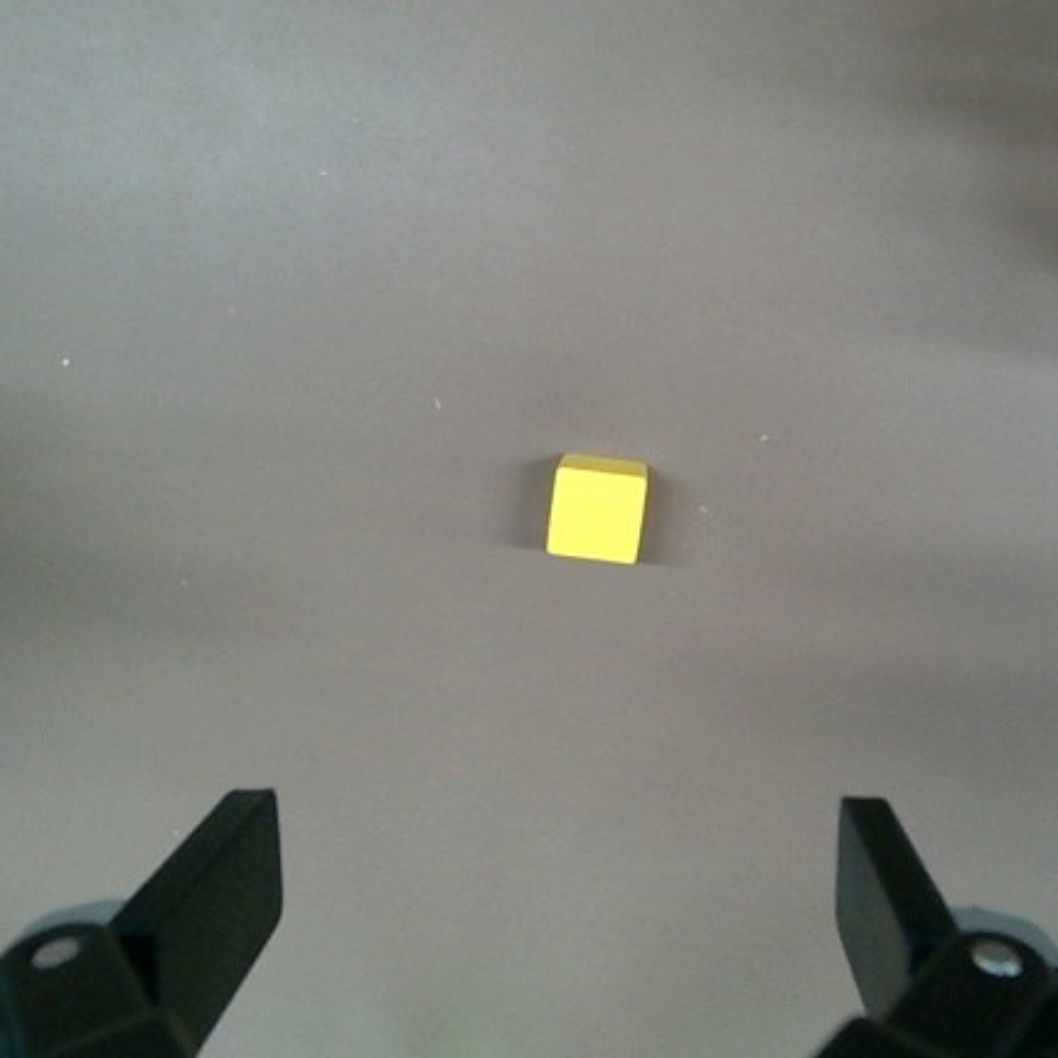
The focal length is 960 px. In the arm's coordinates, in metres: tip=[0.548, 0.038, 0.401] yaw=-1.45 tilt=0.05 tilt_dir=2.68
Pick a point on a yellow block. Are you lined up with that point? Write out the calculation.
Yellow block: pixel (601, 493)
Where the gripper would land: (621, 483)
Offset right in the image: about -0.011 m
Offset up in the image: about -0.005 m
Image right, in the arm's axes = (cos(yaw), sin(yaw)) = (cos(-1.45), sin(-1.45)) = (0.121, -0.993)
Image up, in the arm's axes = (-sin(yaw), cos(yaw)) = (0.993, 0.121)
Move = offset right * image right + offset up * image up = -0.011 * (0.121, -0.993) + (-0.005) * (0.993, 0.121) = (-0.006, 0.010) m
New position = tip + move = (0.548, 0.038) + (-0.006, 0.010) = (0.542, 0.048) m
Length of the move = sqrt((-0.006)^2 + 0.010^2) = 0.012 m
Lined up (within 0.02 m)? 0.012 < 0.02, so yes
